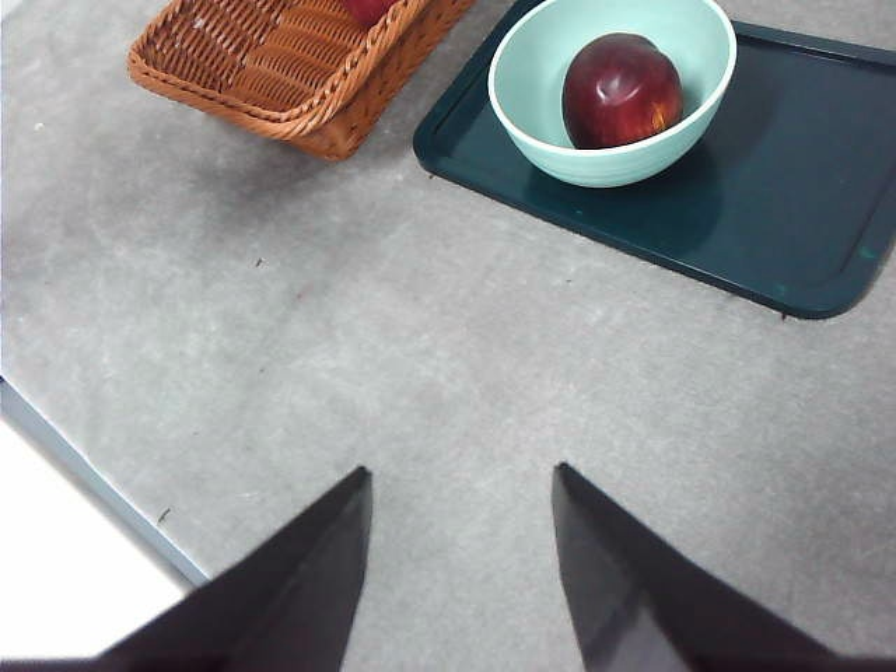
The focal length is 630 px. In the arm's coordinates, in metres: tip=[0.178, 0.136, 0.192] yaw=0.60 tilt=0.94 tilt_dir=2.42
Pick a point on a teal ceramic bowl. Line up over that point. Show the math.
Teal ceramic bowl: pixel (692, 31)
Spot straight below the gripper: (587, 606)
Offset right in the image ≈ 0.087 m
Offset up in the image ≈ 0.267 m
Image right, in the arm's axes = (cos(yaw), sin(yaw)) = (cos(0.60), sin(0.60)) = (0.825, 0.565)
Image up, in the arm's axes = (-sin(yaw), cos(yaw)) = (-0.565, 0.825)
Move = offset right * image right + offset up * image up = 0.087 * (0.825, 0.565) + 0.267 * (-0.565, 0.825) = (-0.079, 0.269) m
Goal = tip + move = (0.178, 0.136) + (-0.079, 0.269) = (0.099, 0.405) m
Length of the move = sqrt((-0.079)^2 + 0.269^2) = 0.280 m
Lined up to begin with (within 0.02 m)? 0.280 >= 0.02, so no
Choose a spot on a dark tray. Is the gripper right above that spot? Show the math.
Dark tray: pixel (776, 213)
Spot straight below the gripper: (587, 606)
Offset right in the image ≈ 0.111 m
Offset up in the image ≈ 0.177 m
Image right, in the arm's axes = (cos(yaw), sin(yaw)) = (cos(0.60), sin(0.60)) = (0.825, 0.565)
Image up, in the arm's axes = (-sin(yaw), cos(yaw)) = (-0.565, 0.825)
Move = offset right * image right + offset up * image up = 0.111 * (0.825, 0.565) + 0.177 * (-0.565, 0.825) = (-0.008, 0.209) m
Goal = tip + move = (0.178, 0.136) + (-0.008, 0.209) = (0.170, 0.345) m
Length of the move = sqrt((-0.008)^2 + 0.209^2) = 0.209 m
Lined up (within 0.02 m)? 0.209 >= 0.02, so no
